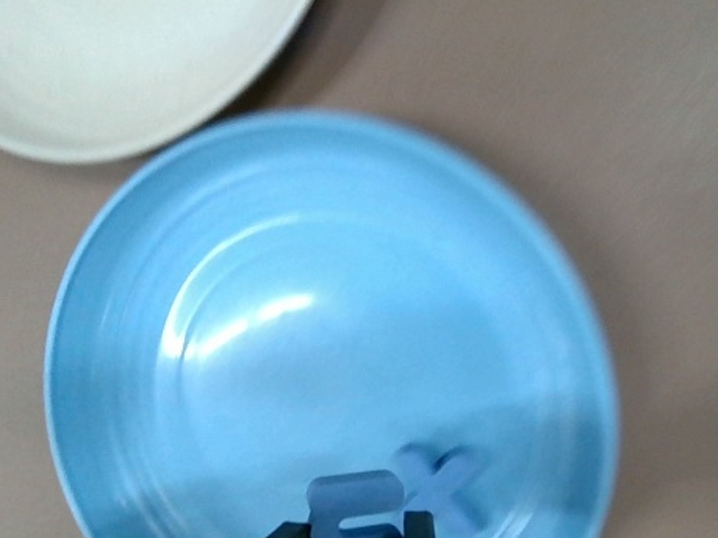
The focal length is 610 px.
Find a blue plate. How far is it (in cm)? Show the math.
Location: (310, 296)
Edge pixels: (47, 351), (609, 362)
Apparent size = sqrt((609 - 47)^2 + (362 - 351)^2) = 562 px
True size ≈ 19.0 cm
Distance = focal length * true size / apparent size = 610 * 19.0 / 562 = 20.6 cm
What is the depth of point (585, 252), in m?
0.20
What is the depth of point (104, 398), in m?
0.22
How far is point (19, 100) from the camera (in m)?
0.23
